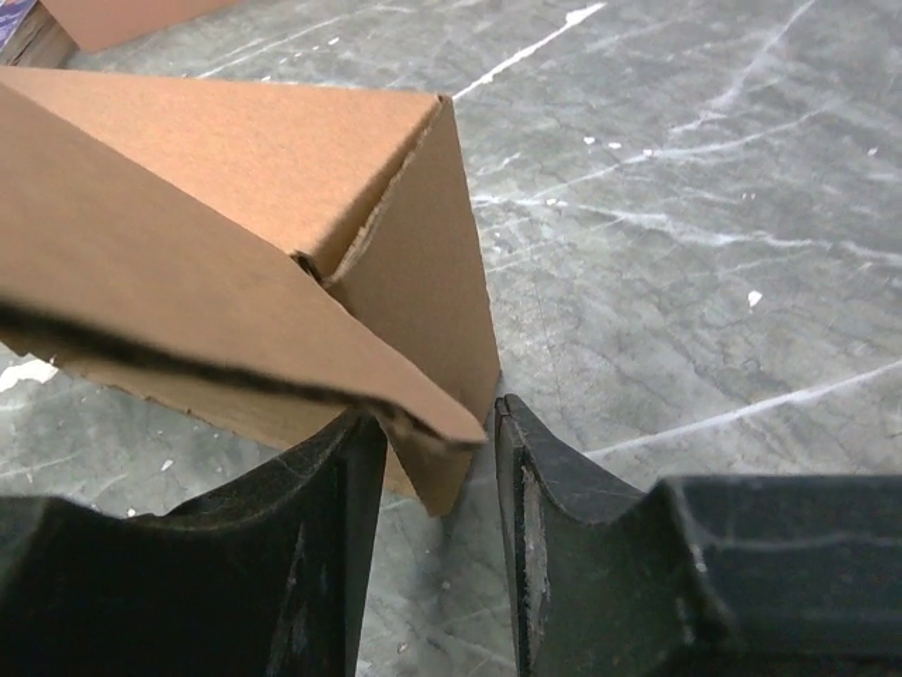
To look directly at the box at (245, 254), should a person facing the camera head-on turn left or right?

right

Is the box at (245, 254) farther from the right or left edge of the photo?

right

